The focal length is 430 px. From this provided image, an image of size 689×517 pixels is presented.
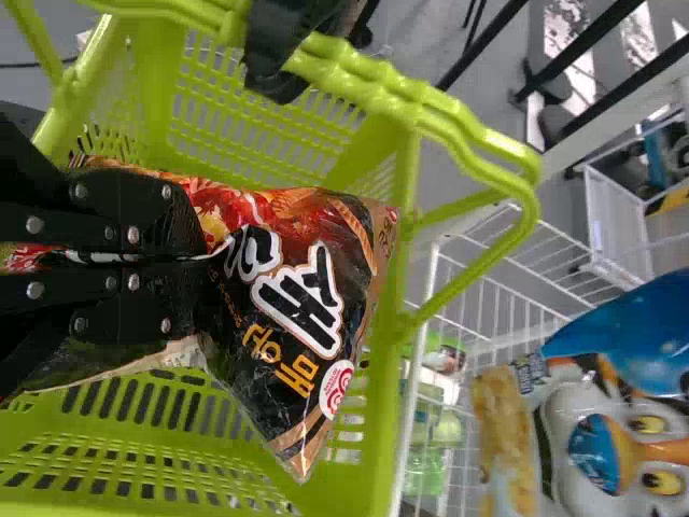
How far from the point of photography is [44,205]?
0.108 metres

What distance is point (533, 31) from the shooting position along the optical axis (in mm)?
2297

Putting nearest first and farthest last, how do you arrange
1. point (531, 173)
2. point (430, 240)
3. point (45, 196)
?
point (45, 196) → point (531, 173) → point (430, 240)

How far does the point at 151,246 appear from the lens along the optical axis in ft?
0.464

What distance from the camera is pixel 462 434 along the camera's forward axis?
25.77 inches

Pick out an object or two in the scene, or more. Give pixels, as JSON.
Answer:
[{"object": "slot-patterned basket", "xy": [376, 462]}]

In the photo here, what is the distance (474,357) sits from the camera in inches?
28.09

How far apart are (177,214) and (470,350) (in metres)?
0.652

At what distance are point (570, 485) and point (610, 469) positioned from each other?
3.4cm

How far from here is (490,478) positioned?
384mm

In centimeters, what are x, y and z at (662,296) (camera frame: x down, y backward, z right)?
(3.3, -33.9, 25.3)

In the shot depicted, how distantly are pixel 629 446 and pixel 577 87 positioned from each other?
8.305 feet

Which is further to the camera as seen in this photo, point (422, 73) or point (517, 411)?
point (422, 73)

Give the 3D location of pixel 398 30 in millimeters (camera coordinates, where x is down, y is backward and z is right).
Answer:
(-975, -1819, 213)

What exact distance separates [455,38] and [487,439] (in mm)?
2009

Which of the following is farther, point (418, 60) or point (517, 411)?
point (418, 60)

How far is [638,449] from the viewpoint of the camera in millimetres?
307

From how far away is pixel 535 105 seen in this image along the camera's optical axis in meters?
2.055
